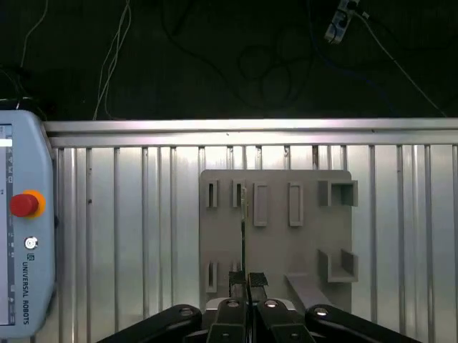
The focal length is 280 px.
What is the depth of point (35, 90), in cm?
125.3
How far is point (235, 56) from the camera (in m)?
1.240
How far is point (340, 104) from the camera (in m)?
1.232
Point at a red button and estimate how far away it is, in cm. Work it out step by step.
Location: (23, 204)
Endpoints: (24, 194), (24, 216)
Apparent size = 216 - 194 = 22 px
Real size ~ 2.8 cm
Depth = focal length * real size / apparent size = 280 * 2.8 / 22 = 35.6 cm
